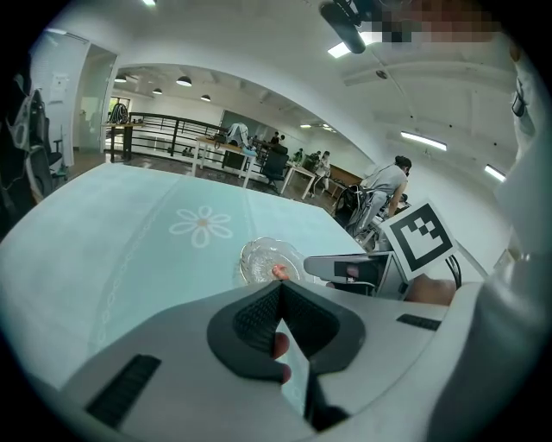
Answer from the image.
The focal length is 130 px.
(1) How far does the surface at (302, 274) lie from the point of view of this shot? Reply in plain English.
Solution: Seen from the camera, the surface at (302, 274) lies at a depth of 27.4 centimetres.
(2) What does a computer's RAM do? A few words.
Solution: Temporarily stores data in use
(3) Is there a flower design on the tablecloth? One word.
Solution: Yes
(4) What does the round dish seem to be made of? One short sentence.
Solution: It seems to be made of clear glass or plastic.
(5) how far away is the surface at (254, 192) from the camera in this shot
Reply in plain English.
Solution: In this image, the depth of the surface at (254, 192) is roughly 56.9 centimetres.
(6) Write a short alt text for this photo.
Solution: A wide-angle view of a gripper over a covered table in a large room with people in the background.
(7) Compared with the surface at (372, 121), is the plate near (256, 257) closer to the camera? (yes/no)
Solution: Yes
